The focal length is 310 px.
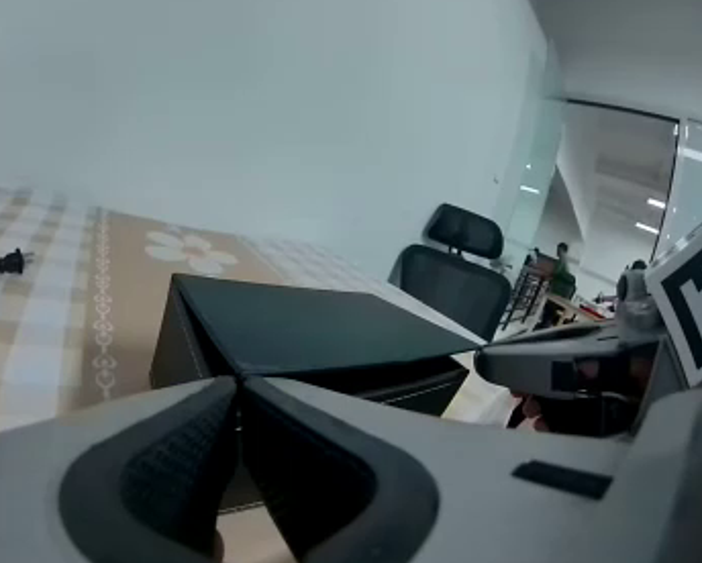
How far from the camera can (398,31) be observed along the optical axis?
31.91 inches

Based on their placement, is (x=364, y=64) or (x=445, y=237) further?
(x=445, y=237)

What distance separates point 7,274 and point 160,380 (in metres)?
0.233

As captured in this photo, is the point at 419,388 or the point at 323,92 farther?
the point at 323,92

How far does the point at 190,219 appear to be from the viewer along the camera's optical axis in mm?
617

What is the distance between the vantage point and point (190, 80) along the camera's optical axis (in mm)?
479

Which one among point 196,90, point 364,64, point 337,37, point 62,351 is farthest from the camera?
point 364,64

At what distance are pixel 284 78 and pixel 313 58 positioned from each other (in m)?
0.105

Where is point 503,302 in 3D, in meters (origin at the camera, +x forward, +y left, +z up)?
(1.400, -0.664, -0.103)

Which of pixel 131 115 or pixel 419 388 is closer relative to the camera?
pixel 419 388

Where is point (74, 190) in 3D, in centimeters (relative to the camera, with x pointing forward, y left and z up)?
(41.0, 52.0, 16.5)

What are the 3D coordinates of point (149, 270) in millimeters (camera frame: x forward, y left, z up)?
(359, 270, 8)

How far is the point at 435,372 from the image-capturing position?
0.227 m

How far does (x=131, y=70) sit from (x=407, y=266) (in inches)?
44.99

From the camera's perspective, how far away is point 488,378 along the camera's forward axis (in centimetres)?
24.3

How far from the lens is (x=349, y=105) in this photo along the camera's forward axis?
0.794m

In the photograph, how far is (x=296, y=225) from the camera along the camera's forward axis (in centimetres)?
84.7

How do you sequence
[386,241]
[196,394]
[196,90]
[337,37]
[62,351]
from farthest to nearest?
[386,241] → [337,37] → [196,90] → [62,351] → [196,394]

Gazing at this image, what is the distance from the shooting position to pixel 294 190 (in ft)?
2.589

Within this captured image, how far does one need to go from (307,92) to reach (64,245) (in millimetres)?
655

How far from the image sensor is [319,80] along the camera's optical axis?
693 mm

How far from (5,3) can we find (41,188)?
0.375 meters

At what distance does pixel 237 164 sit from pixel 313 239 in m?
0.343
